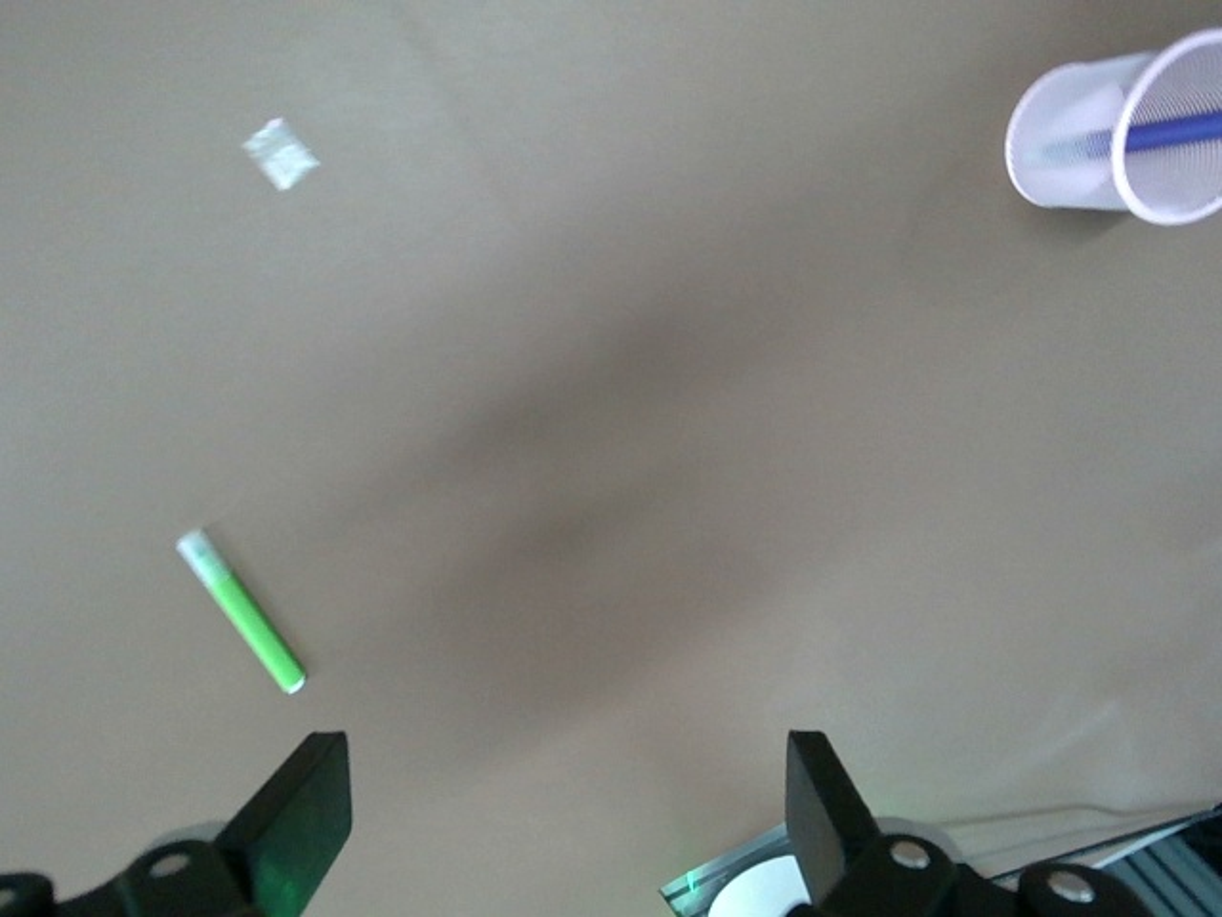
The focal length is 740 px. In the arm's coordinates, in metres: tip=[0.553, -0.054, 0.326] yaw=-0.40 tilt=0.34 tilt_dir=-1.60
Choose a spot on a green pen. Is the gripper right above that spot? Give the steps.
Green pen: pixel (205, 562)
Where the gripper would land: (531, 360)
Offset right in the picture ≈ -0.218 m
Offset up in the picture ≈ -0.118 m
Picture right, in the arm's axes = (cos(yaw), sin(yaw)) = (cos(-0.40), sin(-0.40)) = (0.921, -0.389)
Picture up, in the arm's axes = (-sin(yaw), cos(yaw)) = (0.389, 0.921)
Move = offset right · picture right + offset up · picture up = -0.218 · (0.921, -0.389) + (-0.118) · (0.389, 0.921) = (-0.247, -0.024) m
Goal = tip + move = (0.553, -0.054) + (-0.247, -0.024) = (0.306, -0.078) m
Length of the move = √((-0.247)² + (-0.024)²) = 0.248 m
Lined up (within 0.02 m)? 0.248 ≥ 0.02, so no
